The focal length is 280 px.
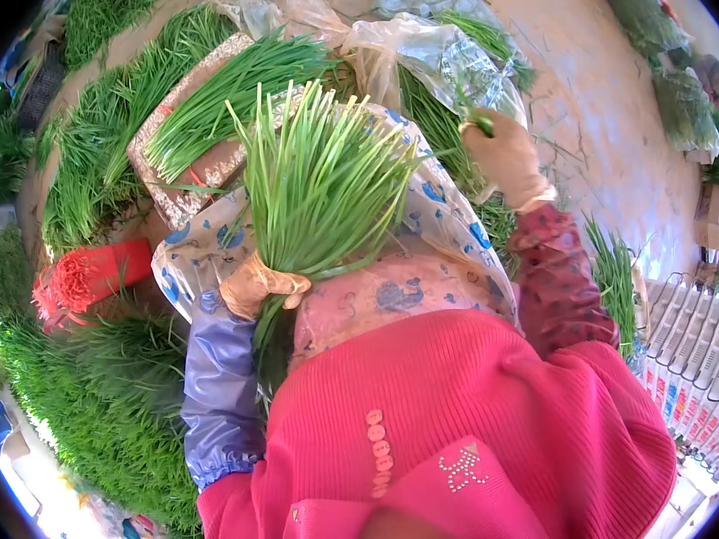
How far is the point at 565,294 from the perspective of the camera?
24.5 centimetres

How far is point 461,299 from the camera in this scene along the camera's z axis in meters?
0.29

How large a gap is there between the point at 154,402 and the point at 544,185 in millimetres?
828

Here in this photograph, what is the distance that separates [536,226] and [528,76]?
0.94 m

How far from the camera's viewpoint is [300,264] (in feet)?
1.03

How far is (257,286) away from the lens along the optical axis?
0.30m

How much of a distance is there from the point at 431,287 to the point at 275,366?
9.96 inches

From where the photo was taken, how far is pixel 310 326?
315mm

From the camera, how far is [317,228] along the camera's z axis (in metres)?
0.30

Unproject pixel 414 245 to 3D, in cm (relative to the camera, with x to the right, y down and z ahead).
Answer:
(7.5, -3.2, 37.1)

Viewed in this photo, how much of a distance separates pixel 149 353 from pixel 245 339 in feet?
1.91

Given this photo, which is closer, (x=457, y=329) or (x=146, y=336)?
(x=457, y=329)

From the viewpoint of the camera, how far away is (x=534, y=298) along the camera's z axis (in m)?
0.28

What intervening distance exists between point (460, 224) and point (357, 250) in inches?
6.00

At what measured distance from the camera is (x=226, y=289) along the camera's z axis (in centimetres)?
30.3

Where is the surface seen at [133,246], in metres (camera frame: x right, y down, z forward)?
(-0.770, -0.072, 0.701)

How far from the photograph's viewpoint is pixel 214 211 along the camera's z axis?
1.419 ft

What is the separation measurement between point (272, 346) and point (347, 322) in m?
0.14

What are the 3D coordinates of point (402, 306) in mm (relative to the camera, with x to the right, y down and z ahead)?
(45, 39, 283)
